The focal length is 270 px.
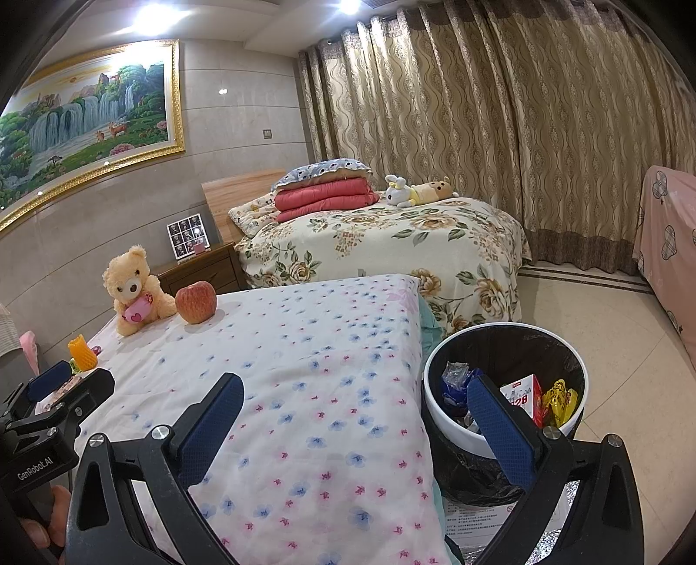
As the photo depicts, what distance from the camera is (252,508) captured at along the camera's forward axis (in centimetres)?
14.6

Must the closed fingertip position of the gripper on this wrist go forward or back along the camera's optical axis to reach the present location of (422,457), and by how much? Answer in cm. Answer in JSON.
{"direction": "forward", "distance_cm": 6.2}

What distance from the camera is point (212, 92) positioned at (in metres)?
1.397

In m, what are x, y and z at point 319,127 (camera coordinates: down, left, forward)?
(-1.613, 0.324, 2.145)

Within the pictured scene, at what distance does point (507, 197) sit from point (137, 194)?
250.6 centimetres

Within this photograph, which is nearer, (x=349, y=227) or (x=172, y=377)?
(x=172, y=377)

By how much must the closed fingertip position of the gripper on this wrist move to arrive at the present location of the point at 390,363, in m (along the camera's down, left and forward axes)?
(0.034, -0.039, 0.154)

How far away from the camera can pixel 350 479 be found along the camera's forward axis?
167 millimetres

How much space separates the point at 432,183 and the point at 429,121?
77.8 centimetres

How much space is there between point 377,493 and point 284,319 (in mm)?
327

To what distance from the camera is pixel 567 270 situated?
4.635ft

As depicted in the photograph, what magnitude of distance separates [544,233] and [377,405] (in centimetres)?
191.4

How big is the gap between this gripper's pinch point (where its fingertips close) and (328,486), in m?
0.111

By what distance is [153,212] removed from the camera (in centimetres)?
131.3

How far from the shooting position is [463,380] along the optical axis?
261 millimetres

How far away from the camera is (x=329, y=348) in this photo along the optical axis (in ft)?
1.104

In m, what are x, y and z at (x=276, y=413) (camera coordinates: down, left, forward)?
(0.115, 0.078, 0.243)

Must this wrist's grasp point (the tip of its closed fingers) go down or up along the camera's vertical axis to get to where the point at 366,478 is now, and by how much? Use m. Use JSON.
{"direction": "down", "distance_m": 0.098}

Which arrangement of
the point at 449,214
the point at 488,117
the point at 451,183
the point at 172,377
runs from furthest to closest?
the point at 451,183 → the point at 488,117 → the point at 449,214 → the point at 172,377

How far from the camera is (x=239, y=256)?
1.510 meters

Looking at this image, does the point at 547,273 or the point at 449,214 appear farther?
the point at 547,273

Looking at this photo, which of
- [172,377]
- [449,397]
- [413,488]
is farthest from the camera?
[172,377]

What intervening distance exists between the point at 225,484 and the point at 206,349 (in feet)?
0.862

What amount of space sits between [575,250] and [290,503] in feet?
6.936

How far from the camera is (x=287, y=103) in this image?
2.010 metres

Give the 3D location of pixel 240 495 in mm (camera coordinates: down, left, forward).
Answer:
(157, 90, 156)
